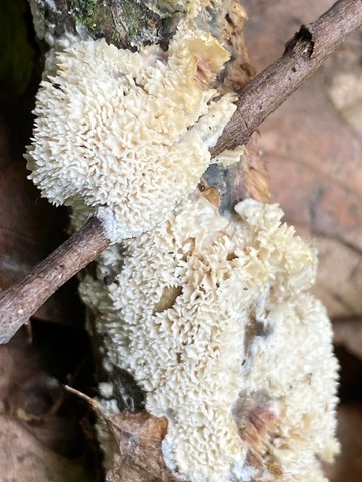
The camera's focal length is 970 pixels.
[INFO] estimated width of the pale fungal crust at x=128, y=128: 33 millimetres
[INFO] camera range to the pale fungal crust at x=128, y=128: 168 millimetres
